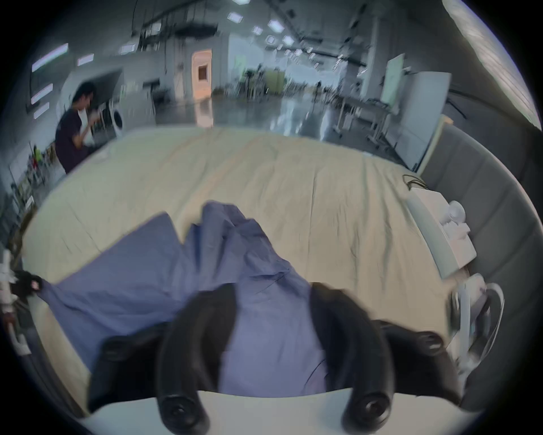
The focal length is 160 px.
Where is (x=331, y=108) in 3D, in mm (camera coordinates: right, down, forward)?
(1960, -3523, 4221)

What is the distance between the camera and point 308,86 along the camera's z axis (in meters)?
4.635

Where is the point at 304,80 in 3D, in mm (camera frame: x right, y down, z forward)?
(1231, -5111, 4493)

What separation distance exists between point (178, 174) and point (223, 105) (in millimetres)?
4546

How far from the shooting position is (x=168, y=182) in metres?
0.370

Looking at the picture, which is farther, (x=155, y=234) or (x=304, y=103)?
(x=304, y=103)

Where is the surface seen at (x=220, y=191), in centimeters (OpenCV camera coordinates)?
(-11.8, -6.0, 35.9)

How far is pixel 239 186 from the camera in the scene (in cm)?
37.7

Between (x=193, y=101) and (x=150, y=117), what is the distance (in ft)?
12.490

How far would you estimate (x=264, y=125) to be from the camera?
2.389 metres

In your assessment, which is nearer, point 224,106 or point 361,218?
point 361,218

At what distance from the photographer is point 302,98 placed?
4.905 metres

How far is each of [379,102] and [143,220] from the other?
3.452 m

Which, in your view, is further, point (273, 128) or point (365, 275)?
point (273, 128)

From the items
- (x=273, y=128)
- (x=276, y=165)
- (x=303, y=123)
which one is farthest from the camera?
(x=303, y=123)

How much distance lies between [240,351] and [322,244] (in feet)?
0.727

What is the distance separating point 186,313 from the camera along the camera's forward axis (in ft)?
0.214

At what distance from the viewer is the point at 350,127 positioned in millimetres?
2949

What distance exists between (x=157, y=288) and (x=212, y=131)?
685mm

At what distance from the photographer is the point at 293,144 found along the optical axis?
0.585 metres

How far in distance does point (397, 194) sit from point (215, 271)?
566 millimetres

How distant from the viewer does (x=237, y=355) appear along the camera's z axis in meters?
0.157

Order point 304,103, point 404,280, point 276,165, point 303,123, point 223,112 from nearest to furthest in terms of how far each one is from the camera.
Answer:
1. point 404,280
2. point 276,165
3. point 303,123
4. point 223,112
5. point 304,103
